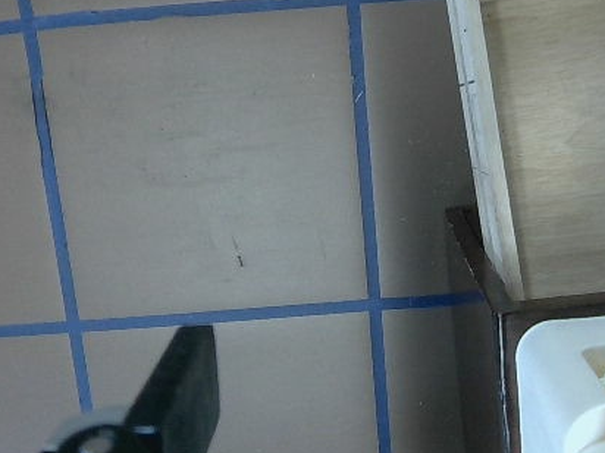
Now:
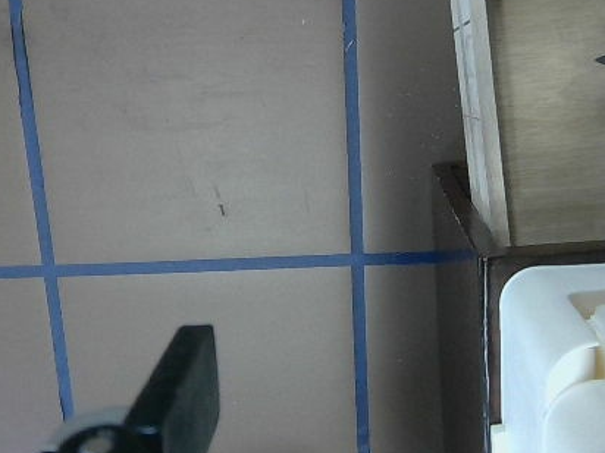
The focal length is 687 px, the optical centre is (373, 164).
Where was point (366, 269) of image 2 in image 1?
[383, 313]
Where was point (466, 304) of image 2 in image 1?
[483, 354]
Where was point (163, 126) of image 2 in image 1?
[181, 182]
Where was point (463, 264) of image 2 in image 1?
[479, 309]
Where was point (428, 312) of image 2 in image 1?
[446, 355]
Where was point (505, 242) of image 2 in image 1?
[519, 295]
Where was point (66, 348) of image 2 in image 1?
[92, 402]
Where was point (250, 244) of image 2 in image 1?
[269, 293]
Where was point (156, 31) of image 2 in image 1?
[171, 91]
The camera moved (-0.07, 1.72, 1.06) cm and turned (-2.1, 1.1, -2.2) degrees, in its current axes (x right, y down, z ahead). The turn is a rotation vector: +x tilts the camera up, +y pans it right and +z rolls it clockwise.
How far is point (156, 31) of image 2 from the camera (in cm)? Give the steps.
Same point in image 1: (171, 91)
Lens distortion: small
With the camera's turn undone = (171, 91) rotated by (2.1, -1.1, 2.2) degrees = (159, 57)
Parallax in y = 57 - 31 = 26 px
Pixels from centre = 57 - 164 = -107 px
Depth = (focal length × move down - pixels from centre × move ahead) / parallax = (687 × 1.72 - (-107) × 1.06) / 26 = (1181.64 - (-113.42)) / 26 = 1295.06 / 26 = 49.8 cm
